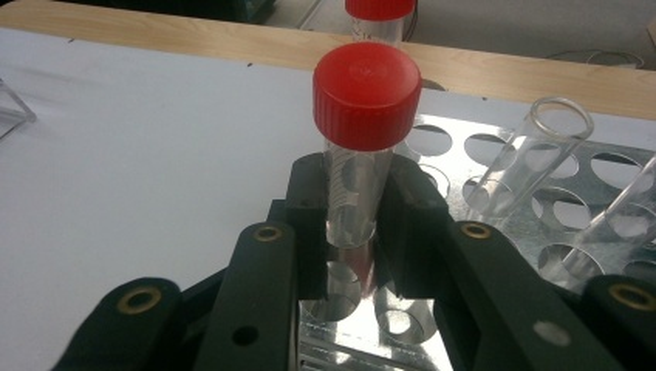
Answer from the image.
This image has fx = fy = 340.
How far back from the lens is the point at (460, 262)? Somewhere near 6.5 cm.
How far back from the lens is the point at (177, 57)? Somewhere near 31.2 cm.
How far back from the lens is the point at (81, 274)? Somewhere near 18.5 cm.
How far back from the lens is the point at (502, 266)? Somewhere near 6.1 cm.
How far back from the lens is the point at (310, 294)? Somewhere near 8.0 cm.
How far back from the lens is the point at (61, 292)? Somewhere near 17.9 cm.
